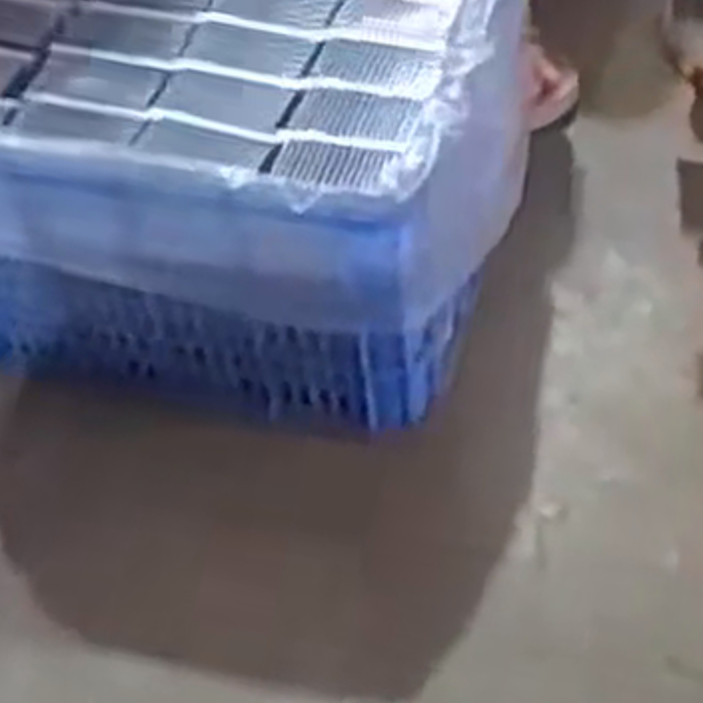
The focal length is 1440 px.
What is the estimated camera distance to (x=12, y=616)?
1.012m

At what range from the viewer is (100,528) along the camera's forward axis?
104.2cm

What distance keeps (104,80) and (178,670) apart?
421 millimetres

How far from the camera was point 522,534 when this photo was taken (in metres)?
1.025

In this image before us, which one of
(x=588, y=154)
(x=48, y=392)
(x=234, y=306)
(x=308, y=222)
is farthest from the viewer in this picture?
(x=588, y=154)

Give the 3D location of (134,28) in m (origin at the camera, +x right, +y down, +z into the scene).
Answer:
(-0.166, -0.247, 1.094)

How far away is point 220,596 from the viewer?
1.017 m

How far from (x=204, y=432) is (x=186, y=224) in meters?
0.194

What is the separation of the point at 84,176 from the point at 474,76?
0.262 m

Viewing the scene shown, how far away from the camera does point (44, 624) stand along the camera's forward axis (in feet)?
3.310

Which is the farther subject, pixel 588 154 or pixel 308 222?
pixel 588 154

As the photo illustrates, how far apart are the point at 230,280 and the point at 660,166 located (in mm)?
454

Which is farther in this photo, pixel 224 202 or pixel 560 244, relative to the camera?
pixel 560 244

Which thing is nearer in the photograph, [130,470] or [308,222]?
[308,222]

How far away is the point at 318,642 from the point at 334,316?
8.80 inches

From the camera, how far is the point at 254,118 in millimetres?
1016

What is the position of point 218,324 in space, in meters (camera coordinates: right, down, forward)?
(-0.094, -0.019, 1.024)

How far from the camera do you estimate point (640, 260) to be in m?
1.176

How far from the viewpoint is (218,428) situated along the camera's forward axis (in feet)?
3.533

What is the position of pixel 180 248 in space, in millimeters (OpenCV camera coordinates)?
(-114, -69, 964)

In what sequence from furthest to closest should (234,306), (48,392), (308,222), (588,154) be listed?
(588,154), (48,392), (234,306), (308,222)

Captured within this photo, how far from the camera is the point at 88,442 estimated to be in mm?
1077

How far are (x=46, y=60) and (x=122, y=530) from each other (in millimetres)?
352
